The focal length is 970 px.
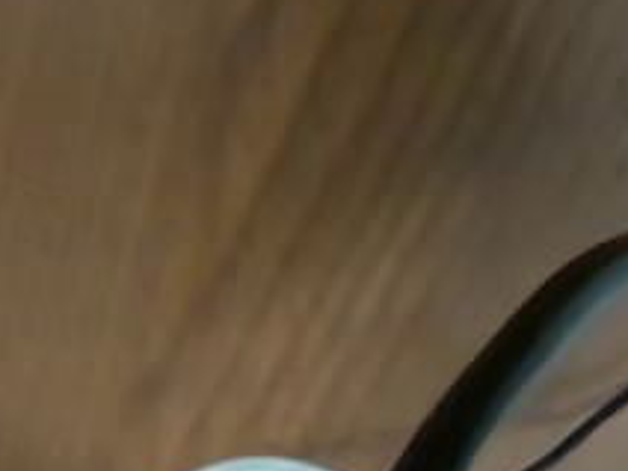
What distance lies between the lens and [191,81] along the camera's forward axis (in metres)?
0.193

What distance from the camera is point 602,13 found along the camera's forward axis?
227 millimetres

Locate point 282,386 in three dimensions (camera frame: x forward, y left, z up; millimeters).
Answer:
(254, 9, -40)

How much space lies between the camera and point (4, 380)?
21.4 cm

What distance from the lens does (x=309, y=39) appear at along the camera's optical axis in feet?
0.654

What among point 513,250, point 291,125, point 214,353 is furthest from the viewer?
point 513,250

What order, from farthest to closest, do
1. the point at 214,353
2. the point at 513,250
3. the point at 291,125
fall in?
the point at 513,250 → the point at 214,353 → the point at 291,125

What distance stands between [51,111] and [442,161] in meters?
0.093

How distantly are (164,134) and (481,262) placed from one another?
0.327 ft

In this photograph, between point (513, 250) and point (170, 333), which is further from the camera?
point (513, 250)

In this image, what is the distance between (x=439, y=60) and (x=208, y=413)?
105mm

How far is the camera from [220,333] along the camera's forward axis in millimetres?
233

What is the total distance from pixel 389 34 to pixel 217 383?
0.315 ft

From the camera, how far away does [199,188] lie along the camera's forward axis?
208mm

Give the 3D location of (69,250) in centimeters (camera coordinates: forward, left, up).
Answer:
(20.3, 5.2, -0.3)

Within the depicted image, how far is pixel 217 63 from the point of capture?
0.193 metres

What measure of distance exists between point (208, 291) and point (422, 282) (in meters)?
0.060

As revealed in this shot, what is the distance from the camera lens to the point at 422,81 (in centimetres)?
21.7

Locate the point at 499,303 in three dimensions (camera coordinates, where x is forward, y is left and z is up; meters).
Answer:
(0.270, -0.050, -0.019)

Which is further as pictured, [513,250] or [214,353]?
[513,250]

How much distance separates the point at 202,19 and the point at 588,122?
0.348ft

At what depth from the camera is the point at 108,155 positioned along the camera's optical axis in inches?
7.65
